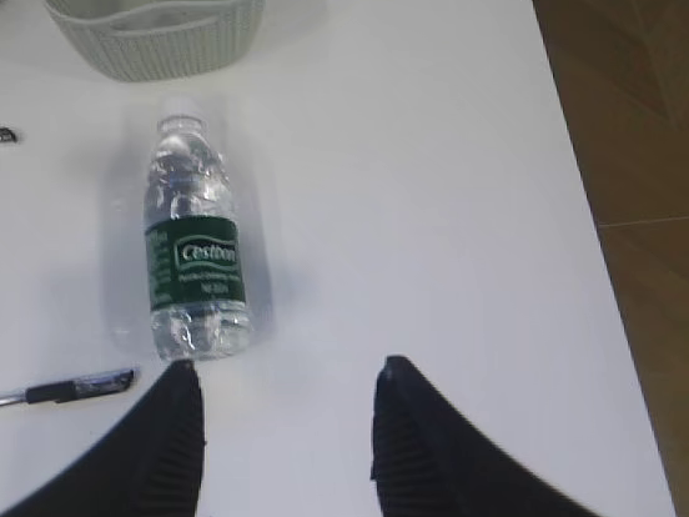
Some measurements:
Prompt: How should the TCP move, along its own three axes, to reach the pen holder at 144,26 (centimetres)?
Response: Left by 8.4 cm / up by 3.9 cm / forward by 31.9 cm

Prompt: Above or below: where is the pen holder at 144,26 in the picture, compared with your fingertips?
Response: Above

